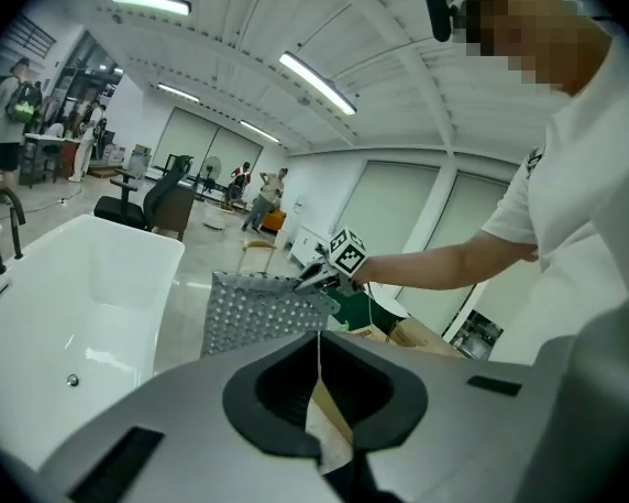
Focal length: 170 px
distance from camera to the spot at pixel (333, 121):
8.4 feet
the spot at pixel (213, 160) depth:
14.1 feet
the mat at (258, 309) distance from lens:
1.2 feet
the spot at pixel (410, 228) depth (from camera):
7.1 feet
